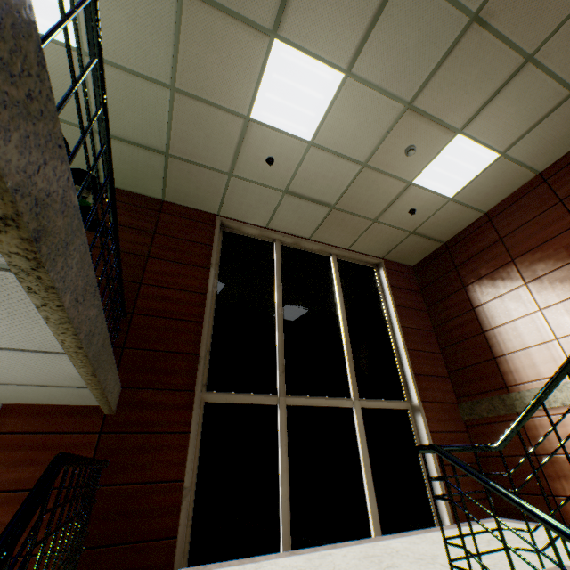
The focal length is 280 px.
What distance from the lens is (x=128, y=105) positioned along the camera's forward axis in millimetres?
3826

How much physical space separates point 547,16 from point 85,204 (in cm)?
552

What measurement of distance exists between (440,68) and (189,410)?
5.40m

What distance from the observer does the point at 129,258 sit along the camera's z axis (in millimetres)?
4410

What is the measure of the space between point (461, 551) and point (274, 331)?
351cm

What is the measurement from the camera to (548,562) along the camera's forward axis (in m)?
2.71

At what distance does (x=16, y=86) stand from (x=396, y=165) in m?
5.07

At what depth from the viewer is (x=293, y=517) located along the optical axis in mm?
3725

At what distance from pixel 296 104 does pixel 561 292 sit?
4906mm

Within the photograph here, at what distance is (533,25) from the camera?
3.26 metres

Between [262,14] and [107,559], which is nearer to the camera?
[107,559]

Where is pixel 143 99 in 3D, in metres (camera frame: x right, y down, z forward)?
(-1.87, -2.45, 3.77)

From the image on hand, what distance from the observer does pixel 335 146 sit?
4.43 m

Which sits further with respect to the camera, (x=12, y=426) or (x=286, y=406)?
(x=286, y=406)

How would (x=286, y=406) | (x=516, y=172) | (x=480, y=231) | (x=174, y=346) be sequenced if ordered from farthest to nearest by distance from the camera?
(x=480, y=231)
(x=516, y=172)
(x=286, y=406)
(x=174, y=346)

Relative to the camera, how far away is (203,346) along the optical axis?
416 centimetres

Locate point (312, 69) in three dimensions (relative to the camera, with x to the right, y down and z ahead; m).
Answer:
(0.34, -2.68, 3.55)

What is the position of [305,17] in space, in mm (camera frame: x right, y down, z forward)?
(220, -2936, 3127)

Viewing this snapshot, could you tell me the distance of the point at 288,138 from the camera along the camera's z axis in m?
4.30

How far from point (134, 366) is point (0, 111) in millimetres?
3705

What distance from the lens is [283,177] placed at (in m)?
4.89

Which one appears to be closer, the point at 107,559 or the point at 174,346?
the point at 107,559

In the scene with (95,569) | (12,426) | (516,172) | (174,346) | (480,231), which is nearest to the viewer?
(95,569)
